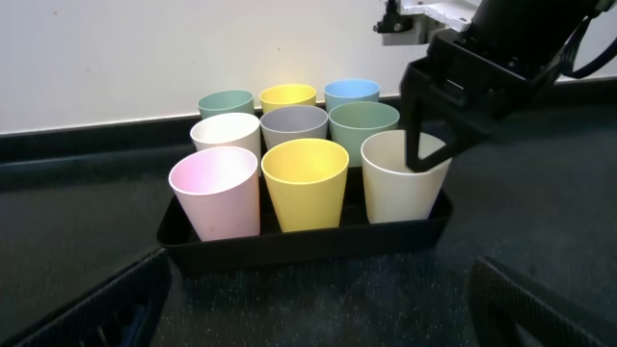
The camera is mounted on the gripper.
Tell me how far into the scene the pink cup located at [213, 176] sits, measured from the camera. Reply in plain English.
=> Looks like 28.5 cm.
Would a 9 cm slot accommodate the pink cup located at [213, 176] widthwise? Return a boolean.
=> true
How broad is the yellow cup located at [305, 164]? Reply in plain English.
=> Around 6.2 cm across.
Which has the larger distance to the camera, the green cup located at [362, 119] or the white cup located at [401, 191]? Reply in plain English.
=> The more distant is the green cup.
